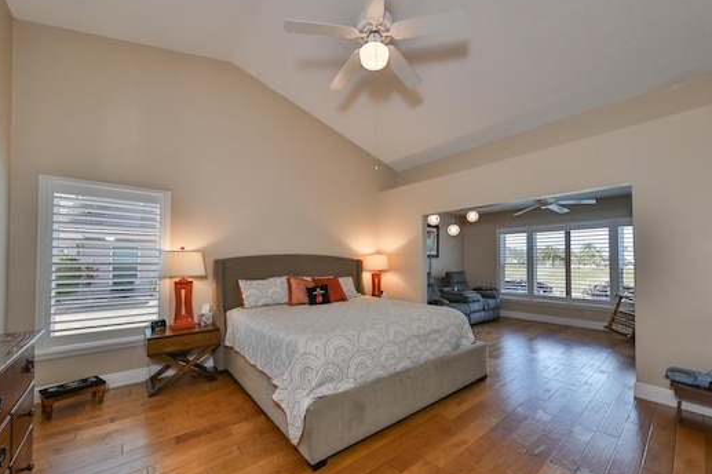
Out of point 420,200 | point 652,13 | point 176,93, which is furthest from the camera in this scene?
point 420,200

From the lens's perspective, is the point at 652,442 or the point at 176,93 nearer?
the point at 652,442

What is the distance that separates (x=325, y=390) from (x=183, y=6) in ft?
12.0

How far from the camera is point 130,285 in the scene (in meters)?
3.20

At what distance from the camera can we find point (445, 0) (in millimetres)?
2799

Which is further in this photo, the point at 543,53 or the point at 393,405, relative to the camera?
the point at 543,53

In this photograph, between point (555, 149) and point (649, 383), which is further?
point (555, 149)

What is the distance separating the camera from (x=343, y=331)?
2277mm

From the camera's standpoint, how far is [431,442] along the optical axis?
6.91 ft

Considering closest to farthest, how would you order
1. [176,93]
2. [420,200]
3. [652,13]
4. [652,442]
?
[652,442]
[652,13]
[176,93]
[420,200]

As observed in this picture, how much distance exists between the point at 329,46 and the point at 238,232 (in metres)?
2.40

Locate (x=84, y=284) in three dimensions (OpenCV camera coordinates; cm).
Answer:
(-259, 47, 299)

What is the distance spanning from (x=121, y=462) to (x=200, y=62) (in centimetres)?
400

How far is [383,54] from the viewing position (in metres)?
2.55

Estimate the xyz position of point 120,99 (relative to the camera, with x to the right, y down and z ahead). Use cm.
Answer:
(-241, -139, 331)

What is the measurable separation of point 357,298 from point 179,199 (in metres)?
2.50

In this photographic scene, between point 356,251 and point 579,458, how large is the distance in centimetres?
382

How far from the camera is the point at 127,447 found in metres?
2.11

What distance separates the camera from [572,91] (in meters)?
3.29

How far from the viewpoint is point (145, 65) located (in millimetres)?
3483

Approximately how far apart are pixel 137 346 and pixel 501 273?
21.7ft

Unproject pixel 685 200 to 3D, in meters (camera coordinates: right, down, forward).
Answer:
(2.83, -0.30, 2.64)

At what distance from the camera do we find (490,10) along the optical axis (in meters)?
2.75
